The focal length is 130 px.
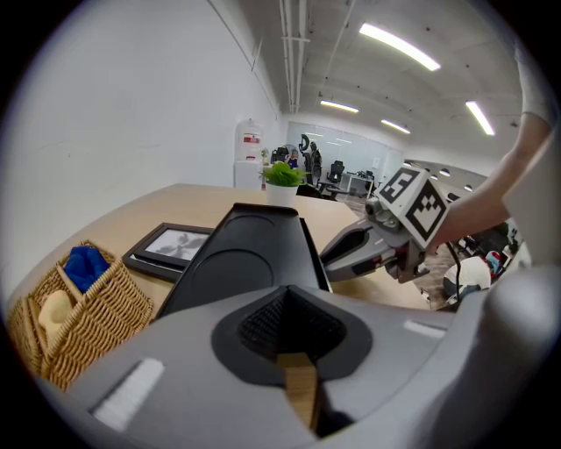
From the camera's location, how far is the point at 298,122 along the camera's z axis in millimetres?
3973

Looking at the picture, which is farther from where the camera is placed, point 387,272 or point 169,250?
point 169,250

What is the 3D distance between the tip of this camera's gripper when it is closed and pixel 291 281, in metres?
0.018

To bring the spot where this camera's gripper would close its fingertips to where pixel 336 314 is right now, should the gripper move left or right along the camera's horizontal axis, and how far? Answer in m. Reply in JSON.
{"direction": "right", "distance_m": 0.020}

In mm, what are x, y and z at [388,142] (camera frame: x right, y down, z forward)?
(4081, -3115, 3770)

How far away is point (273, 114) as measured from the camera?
270.3cm

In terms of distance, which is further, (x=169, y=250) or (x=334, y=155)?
(x=334, y=155)

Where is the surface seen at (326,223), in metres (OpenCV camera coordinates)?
(0.146, -0.001, 0.424)

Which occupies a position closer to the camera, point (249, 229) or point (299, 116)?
point (249, 229)

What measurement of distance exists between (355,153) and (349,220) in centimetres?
511.1

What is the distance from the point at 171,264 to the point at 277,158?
3677 millimetres

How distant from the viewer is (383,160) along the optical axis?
4.070 m

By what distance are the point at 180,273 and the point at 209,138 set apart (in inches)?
46.14

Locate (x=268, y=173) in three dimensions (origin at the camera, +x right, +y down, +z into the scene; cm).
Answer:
(-4.4, -16.0, 40.2)

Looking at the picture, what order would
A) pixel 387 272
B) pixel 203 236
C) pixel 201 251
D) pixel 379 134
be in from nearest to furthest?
pixel 201 251 → pixel 387 272 → pixel 203 236 → pixel 379 134

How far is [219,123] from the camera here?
0.972 metres

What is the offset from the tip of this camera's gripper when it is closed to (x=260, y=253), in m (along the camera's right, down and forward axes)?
(-0.035, -0.016, 0.049)

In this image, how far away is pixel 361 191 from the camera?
4.466 m

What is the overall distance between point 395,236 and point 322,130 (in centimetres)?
524.7

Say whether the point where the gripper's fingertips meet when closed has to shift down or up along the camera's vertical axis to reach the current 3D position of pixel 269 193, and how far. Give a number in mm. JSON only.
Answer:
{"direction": "up", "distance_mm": 146}

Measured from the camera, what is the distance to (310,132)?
4.079 metres

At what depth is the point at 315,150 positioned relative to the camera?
11.790ft

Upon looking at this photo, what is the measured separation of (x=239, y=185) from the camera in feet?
5.150

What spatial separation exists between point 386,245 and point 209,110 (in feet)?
4.386

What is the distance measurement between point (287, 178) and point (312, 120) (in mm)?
5063

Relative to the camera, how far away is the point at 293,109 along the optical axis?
3.622 m

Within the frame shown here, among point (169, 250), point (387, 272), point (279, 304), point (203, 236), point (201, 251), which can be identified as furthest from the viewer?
point (203, 236)
